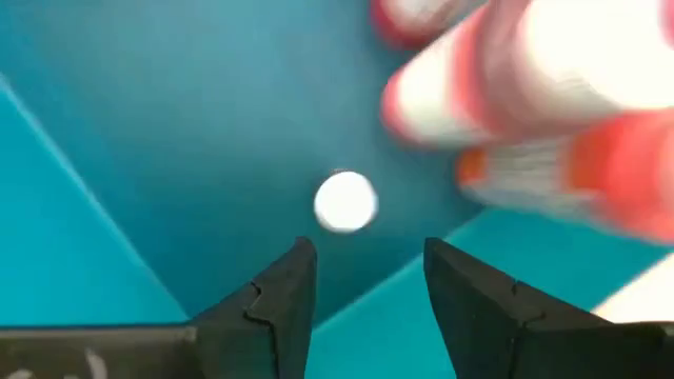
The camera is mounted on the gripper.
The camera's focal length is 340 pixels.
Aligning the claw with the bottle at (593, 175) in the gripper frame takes 5.4 cm to the right and 2.9 cm up.
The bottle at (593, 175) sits 8.6 cm from the camera.
